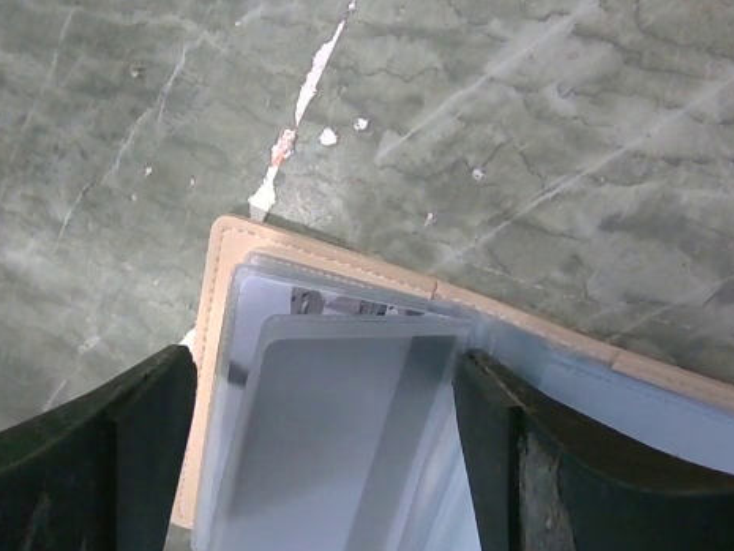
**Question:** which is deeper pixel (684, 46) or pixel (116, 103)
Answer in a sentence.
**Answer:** My answer is pixel (116, 103).

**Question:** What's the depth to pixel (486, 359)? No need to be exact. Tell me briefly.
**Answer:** About 5 inches.

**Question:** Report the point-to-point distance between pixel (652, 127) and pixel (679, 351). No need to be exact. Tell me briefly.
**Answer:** About 2 inches.

